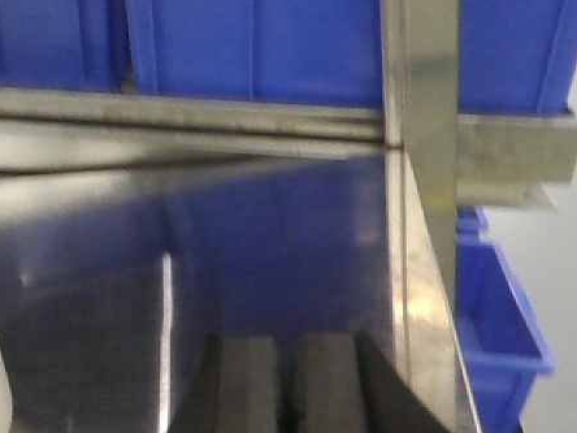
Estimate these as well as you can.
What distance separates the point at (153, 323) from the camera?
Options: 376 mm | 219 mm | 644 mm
376 mm

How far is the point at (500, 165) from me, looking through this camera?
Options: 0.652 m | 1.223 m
0.652 m

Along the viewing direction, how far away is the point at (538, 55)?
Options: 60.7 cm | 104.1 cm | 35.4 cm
60.7 cm

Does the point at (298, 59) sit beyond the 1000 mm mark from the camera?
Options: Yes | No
No

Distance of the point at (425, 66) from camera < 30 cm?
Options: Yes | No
No

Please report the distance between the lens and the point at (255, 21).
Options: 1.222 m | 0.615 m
0.615 m

